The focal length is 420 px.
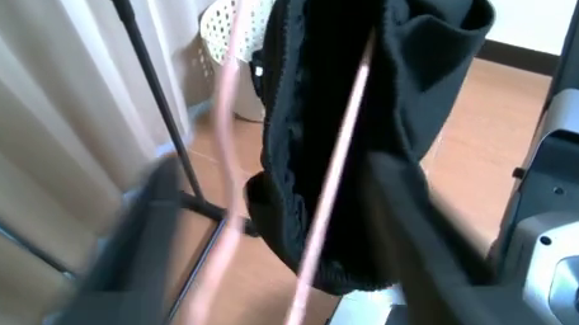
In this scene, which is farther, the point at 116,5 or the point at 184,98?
the point at 184,98

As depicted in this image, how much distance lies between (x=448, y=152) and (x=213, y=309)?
0.936 metres

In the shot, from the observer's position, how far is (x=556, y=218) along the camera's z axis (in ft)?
1.154

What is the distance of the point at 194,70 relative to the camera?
141.1 cm

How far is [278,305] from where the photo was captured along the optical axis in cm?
118.1

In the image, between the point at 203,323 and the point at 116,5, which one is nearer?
the point at 116,5

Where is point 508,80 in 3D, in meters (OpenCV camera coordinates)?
(0.804, -0.301, 1.644)

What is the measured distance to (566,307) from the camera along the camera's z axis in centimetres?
30.9

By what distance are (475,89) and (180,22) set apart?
1.089m

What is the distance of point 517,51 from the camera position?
5.327 feet

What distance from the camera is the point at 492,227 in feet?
4.334

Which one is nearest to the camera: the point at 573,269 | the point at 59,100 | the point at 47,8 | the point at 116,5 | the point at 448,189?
the point at 573,269

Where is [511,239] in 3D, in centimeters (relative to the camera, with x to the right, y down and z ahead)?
(17.7, 6.3, 35.0)

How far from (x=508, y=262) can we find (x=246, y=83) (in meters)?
1.080

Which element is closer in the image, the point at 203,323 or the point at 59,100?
the point at 59,100

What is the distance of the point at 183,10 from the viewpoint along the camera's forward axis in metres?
1.233

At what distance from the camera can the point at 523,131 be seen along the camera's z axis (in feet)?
4.988

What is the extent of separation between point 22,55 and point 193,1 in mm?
586

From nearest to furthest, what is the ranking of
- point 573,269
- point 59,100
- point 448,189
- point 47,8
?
point 573,269
point 47,8
point 59,100
point 448,189

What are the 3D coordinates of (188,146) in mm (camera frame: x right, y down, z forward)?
(-373, -58, 1497)

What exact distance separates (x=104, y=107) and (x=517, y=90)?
1.429m

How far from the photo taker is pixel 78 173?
1006 mm

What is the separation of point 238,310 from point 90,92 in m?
0.717
